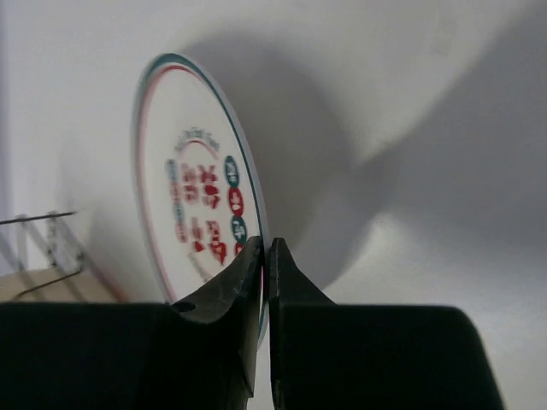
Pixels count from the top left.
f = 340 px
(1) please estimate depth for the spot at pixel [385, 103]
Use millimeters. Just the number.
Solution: 142
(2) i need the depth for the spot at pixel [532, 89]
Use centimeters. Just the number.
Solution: 11.1
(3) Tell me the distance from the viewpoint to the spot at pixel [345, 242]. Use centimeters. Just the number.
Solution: 17.4
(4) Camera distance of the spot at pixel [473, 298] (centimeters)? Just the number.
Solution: 14.3
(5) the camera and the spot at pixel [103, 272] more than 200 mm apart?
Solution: yes
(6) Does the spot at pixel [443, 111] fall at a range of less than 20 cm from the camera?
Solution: yes
